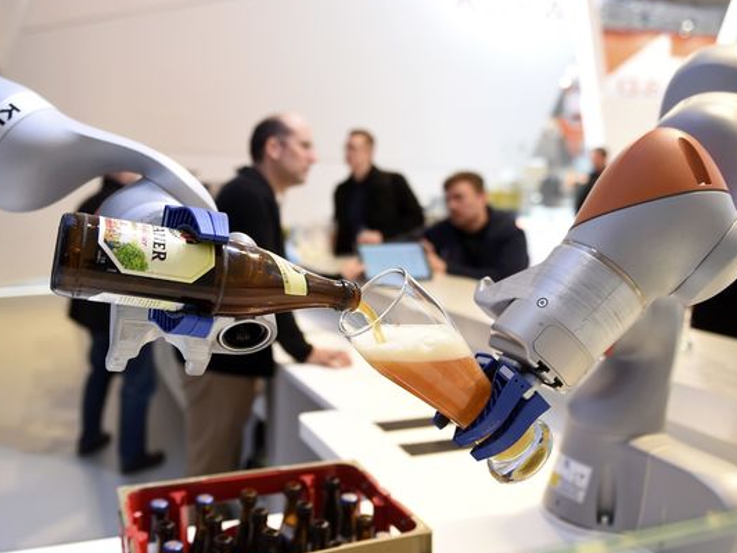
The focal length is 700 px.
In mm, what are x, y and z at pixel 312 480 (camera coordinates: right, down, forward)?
(-85, 303, 1051)

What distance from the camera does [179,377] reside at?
8.09ft

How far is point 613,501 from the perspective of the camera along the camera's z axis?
1.20 m

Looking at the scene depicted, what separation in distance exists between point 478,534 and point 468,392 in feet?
1.84

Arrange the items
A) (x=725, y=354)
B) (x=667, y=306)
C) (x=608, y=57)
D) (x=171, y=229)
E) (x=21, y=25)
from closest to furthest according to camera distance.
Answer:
(x=171, y=229) < (x=667, y=306) < (x=725, y=354) < (x=21, y=25) < (x=608, y=57)

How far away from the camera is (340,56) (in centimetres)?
557

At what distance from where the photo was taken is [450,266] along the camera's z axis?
2163 mm

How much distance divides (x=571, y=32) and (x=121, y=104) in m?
2.77

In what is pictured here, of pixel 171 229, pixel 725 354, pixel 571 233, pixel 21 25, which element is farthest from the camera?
pixel 21 25

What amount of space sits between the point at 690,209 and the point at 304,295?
1.44ft

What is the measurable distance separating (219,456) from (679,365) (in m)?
1.22

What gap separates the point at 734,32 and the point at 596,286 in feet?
6.63

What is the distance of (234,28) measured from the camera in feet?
16.2

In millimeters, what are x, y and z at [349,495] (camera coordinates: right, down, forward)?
(-27, 298, 966)

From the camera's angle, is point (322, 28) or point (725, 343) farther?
point (322, 28)

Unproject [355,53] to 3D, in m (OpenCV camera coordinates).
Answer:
(-0.11, -1.78, 5.61)

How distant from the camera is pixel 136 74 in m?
4.55

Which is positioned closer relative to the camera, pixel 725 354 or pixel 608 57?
pixel 725 354

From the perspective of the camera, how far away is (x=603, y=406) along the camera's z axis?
120cm

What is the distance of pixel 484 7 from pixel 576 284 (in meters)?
5.25

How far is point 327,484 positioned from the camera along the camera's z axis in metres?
1.03

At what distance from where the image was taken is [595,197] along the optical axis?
0.82 m

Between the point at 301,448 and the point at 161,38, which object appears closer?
the point at 301,448
